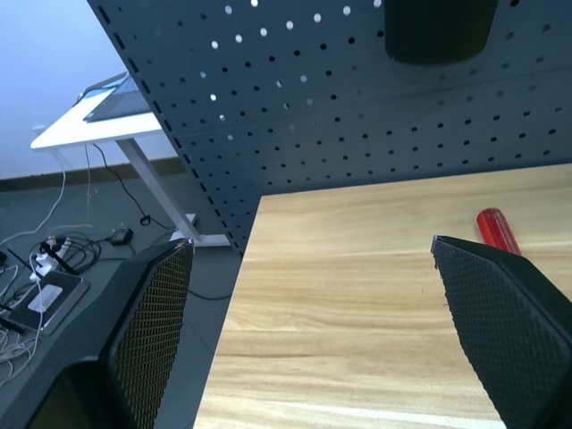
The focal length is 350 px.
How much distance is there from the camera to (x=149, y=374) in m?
0.07

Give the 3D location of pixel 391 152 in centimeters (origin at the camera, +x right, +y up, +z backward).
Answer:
(11.8, 7.2, -39.5)

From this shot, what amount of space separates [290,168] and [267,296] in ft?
0.55

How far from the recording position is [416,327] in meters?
0.28

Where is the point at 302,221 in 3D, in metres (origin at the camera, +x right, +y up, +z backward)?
(0.018, -0.005, -0.405)

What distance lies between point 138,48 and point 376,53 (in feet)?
0.78

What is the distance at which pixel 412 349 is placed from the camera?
0.27 meters

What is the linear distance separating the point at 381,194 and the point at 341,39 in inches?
6.72

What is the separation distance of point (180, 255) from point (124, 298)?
0.084 feet

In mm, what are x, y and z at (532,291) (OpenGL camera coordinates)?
(47, -15, -67)

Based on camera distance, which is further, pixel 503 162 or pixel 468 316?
pixel 503 162

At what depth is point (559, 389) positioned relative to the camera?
61mm

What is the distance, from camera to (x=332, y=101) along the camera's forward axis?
356 mm

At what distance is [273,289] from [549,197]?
0.914 ft

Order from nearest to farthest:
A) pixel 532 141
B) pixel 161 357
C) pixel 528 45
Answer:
pixel 161 357 → pixel 528 45 → pixel 532 141

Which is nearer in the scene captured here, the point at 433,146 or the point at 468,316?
the point at 468,316

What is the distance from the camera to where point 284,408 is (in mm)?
262

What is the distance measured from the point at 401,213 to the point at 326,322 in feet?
0.47

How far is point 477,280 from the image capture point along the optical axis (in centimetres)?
8.2

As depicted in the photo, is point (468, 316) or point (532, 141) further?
point (532, 141)

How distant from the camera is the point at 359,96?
1.137 ft

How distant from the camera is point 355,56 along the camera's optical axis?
317 mm

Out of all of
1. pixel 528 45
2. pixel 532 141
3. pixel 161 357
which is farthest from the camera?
pixel 532 141
